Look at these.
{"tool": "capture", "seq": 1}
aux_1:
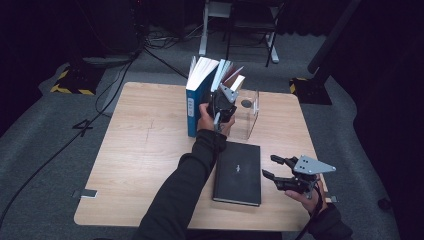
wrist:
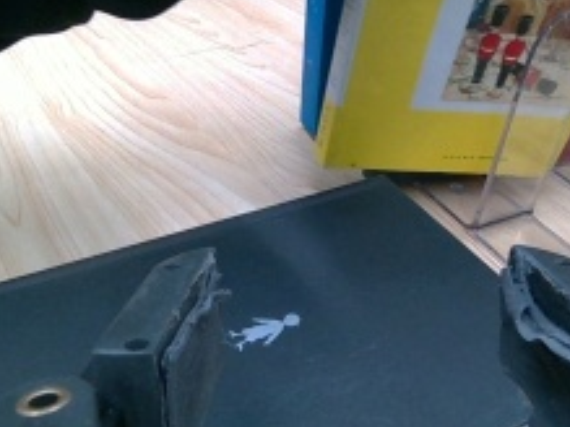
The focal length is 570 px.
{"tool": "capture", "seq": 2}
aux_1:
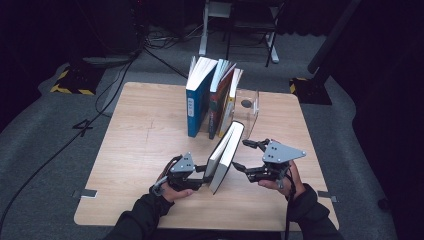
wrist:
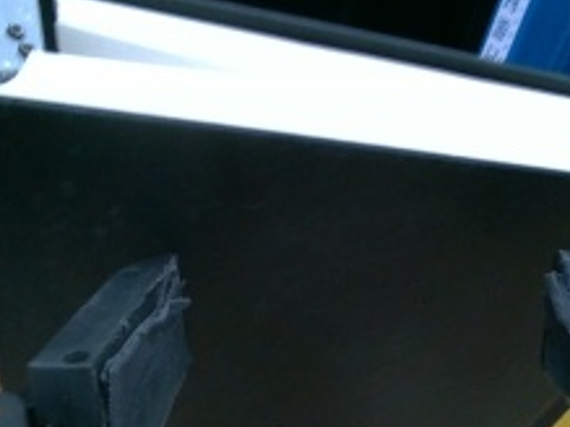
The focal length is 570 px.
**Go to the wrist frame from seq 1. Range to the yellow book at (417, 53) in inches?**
11.2 inches

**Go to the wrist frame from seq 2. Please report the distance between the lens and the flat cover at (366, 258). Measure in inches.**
4.8 inches

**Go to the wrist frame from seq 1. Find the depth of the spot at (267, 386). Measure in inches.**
7.4 inches

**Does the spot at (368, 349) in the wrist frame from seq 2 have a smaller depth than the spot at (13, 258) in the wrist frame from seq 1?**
Yes

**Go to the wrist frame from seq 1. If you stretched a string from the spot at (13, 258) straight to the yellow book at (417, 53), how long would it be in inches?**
8.9 inches

